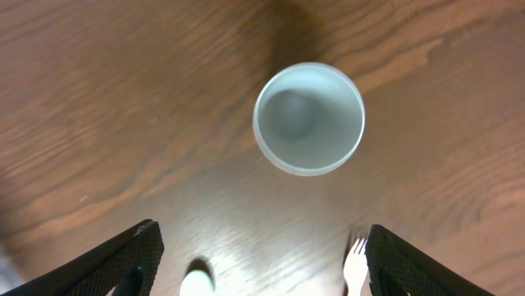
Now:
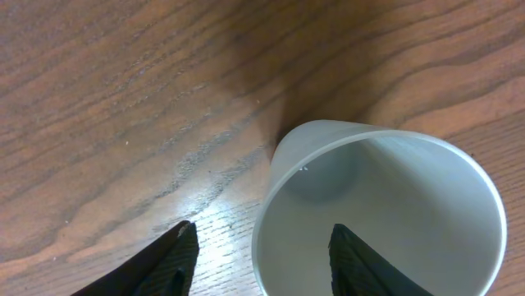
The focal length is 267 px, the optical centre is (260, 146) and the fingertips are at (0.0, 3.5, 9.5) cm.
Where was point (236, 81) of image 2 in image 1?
[240, 71]
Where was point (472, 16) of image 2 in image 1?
[365, 25]
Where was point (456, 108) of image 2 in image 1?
[369, 75]
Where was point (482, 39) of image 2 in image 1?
[373, 36]
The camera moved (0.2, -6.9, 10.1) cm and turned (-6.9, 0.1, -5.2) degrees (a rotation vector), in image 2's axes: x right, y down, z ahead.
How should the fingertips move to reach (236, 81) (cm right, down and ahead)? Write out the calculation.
Same point in image 1: (240, 71)
Lens distortion: small
Corrected for the turn = (240, 71) rotated by (6.9, -0.1, 5.2) degrees = (247, 33)
Parallax in y = 33 − 81 = -48 px
Pixels from centre = 33 − 146 = -113 px
Depth = (focal length × move down − pixels from centre × move ahead) / parallax = (267 × (-6.9) − (-113) × 10.1) / (-48) = (-1842.3 − (-1141.3)) / (-48) = -701 / (-48) = 14.6 cm
Right of the camera = (x − centre x) × depth / focal length = (236 − 260) × 14.6 / 267 = -1.3 cm
Down from the camera = (y − centre y) × depth / focal length = (81 − 146) × 14.6 / 267 = -3.6 cm
From the fingertips = (right, down, depth) − fingertips = (-1.3, -3.6, 14.6) − (0.0, 3.5, 9.5) = (-1.3, -7.1, 5.1) cm
If I closed now, would that point be between the fingertips? no
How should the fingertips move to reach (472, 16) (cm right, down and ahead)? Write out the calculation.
Same point in image 1: (365, 25)
Lens distortion: small
Corrected for the turn = (365, 25) rotated by (6.9, -0.1, 5.2) degrees = (384, -5)
Parallax in x = 384 − 472 = -88 px
Pixels from centre = 384 − 260 = 124 px
Depth = (focal length × move right − pixels from centre × move ahead) / parallax = (267 × 0.2 − 124 × 10.1) / (-88) = (53.4 − 1252.4) / (-88) = -1199 / (-88) = 13.6 cm
Right of the camera ≈ 11.0 cm
Down from the camera ≈ -6.7 cm
From the fingertips = (right, down, depth) − fingertips = (11.0, -6.7, 13.6) − (0.0, 3.5, 9.5) = (11.0, -10.2, 4.1) cm
If I closed now, would that point be between the fingertips? no
